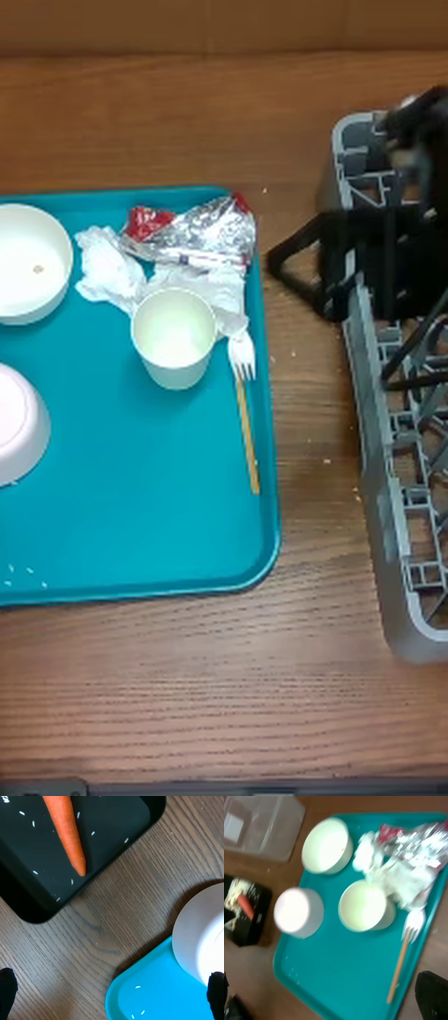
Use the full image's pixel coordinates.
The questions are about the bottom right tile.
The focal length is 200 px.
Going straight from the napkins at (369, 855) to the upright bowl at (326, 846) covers 12.1 centimeters.
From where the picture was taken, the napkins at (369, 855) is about 38.6 centimeters away.
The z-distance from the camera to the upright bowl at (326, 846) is 46.2 centimeters.
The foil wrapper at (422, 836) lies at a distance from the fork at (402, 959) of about 19.6 centimeters.
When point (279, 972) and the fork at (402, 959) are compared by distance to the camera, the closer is the fork at (402, 959).
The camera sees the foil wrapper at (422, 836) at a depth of 31.9 centimeters.
